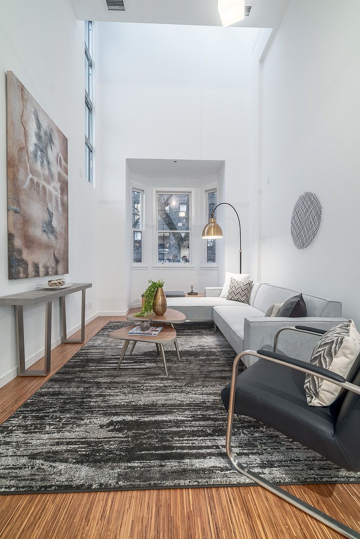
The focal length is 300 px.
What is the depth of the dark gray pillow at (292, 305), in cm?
254.7
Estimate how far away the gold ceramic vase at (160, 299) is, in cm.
328.9
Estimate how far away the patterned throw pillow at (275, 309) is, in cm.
292.6
